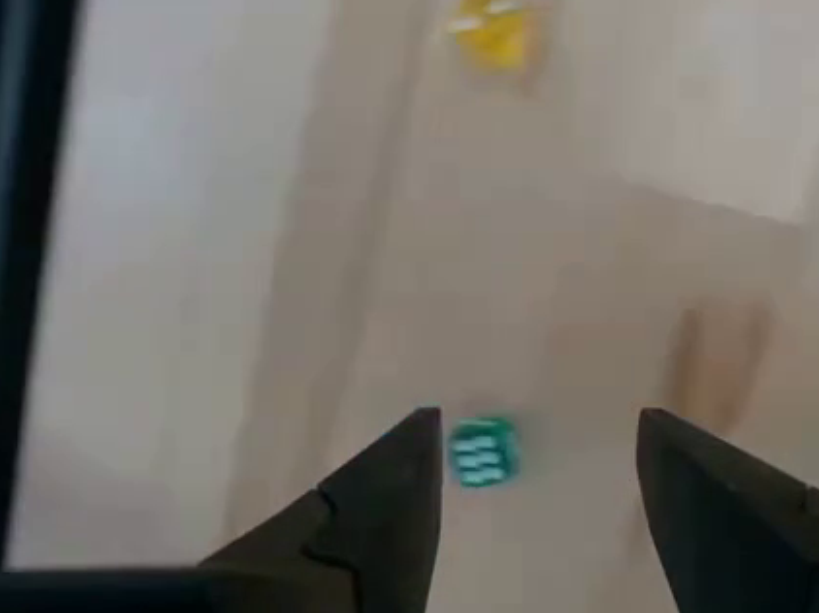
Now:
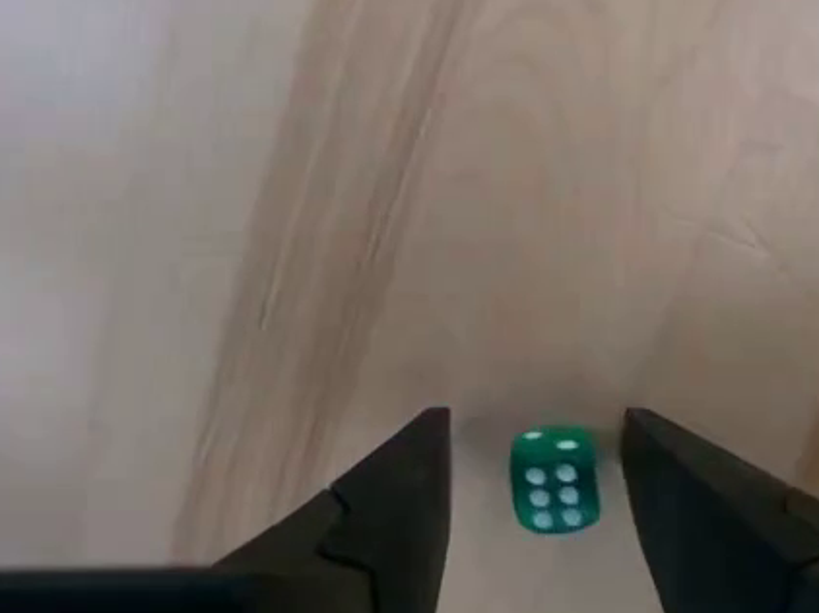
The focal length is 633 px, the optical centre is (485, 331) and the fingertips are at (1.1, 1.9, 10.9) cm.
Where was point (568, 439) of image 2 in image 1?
[487, 419]
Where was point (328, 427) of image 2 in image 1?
[328, 427]
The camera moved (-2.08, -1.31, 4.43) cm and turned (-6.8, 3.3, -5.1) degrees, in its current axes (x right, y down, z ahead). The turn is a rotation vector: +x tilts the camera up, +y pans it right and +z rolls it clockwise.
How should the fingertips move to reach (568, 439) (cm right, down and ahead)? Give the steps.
In image 1: (487, 419)
Lens distortion: small
With the camera's turn undone = (487, 419) rotated by (6.8, -3.3, 5.1) degrees = (446, 342)
Shift in x = 446 - 568 = -122 px
Pixels from centre = 446 - 485 = -39 px
Depth = (focal length * move right - pixels from centre * move ahead) / shift = (633 * (-2.08) - (-39) * 4.43) / (-122) = (-1316.64 - (-172.77)) / (-122) = -1143.87 / (-122) = 9.4 cm
Right of the camera = (x - centre x) * depth / focal length = (568 - 485) * 9.4 / 633 = 1.2 cm
Down from the camera = (y - centre y) * depth / focal length = (439 - 331) * 9.4 / 633 = 1.6 cm
From the fingertips = (right, down, depth) - fingertips = (1.2, 1.6, 9.4) - (1.1, 1.9, 10.9) = (0.1, -0.3, -1.5) cm
Would closing now pinch that exact spot? yes
